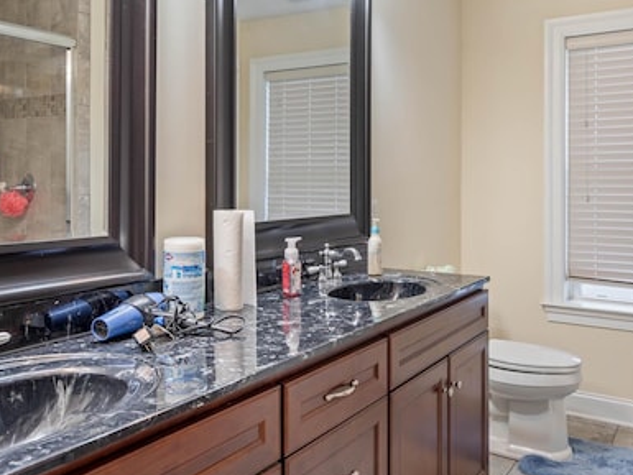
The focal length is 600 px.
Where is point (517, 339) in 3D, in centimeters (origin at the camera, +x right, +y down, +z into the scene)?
(112, 56, 336)

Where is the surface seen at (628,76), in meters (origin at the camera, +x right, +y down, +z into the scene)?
(1.59, -0.82, 2.99)

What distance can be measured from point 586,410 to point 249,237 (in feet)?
7.79

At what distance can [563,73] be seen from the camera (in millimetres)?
3154

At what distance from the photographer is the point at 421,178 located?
3034 mm

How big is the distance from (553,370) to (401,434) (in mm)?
1139

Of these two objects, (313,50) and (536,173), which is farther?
(536,173)

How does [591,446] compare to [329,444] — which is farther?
[591,446]

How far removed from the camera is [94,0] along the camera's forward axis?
1.41 metres

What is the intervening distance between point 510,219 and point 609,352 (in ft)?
2.78

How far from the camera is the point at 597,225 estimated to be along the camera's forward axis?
124 inches

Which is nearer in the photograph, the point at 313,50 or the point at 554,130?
the point at 313,50

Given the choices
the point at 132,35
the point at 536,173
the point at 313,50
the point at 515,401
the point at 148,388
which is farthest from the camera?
the point at 536,173

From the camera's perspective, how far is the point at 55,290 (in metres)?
1.32

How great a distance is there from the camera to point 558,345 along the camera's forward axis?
10.6 feet

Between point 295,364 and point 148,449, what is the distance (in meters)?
0.37

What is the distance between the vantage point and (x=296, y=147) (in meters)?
2.12

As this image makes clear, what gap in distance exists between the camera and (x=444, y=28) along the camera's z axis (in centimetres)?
322

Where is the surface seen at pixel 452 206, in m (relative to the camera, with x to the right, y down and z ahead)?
(0.78, -0.18, 3.40)

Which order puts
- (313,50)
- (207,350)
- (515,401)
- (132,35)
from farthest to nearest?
(515,401) > (313,50) > (132,35) > (207,350)

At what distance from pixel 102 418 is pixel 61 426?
0.23m

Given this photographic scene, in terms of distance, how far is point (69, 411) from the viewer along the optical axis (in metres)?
1.10

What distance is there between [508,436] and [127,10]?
237cm
